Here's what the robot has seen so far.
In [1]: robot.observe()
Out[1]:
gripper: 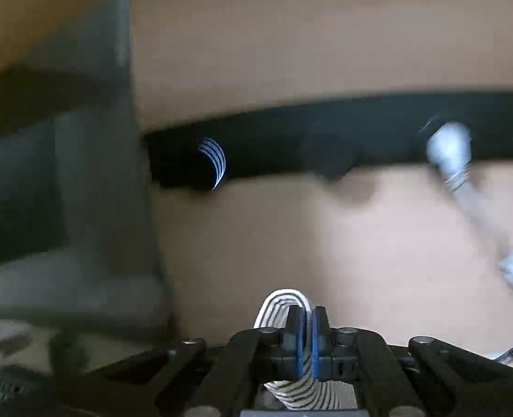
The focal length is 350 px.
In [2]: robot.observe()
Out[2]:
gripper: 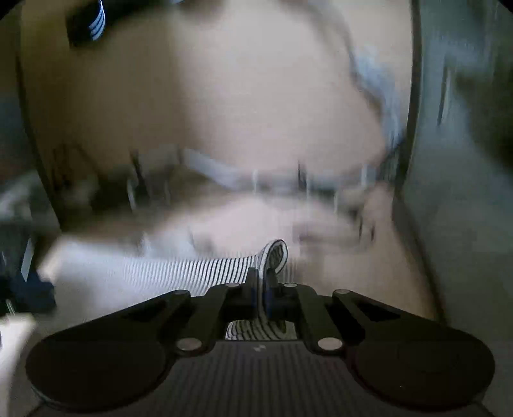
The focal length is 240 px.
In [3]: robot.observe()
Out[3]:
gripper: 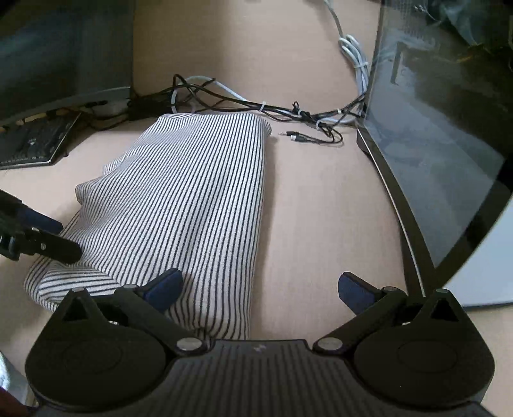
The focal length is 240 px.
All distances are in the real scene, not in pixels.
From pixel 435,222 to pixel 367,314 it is 12.9 cm.
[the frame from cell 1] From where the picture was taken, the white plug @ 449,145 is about 27.3 cm away.
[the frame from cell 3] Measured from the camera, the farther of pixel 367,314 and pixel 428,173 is pixel 428,173.
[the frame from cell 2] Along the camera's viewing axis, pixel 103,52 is 24.1 cm out.
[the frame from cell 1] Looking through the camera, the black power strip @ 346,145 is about 33.6 cm away.
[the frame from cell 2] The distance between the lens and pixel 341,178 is 32.2 cm.
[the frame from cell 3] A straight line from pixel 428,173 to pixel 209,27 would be 46.5 cm long.
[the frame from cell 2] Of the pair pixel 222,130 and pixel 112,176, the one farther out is pixel 112,176.
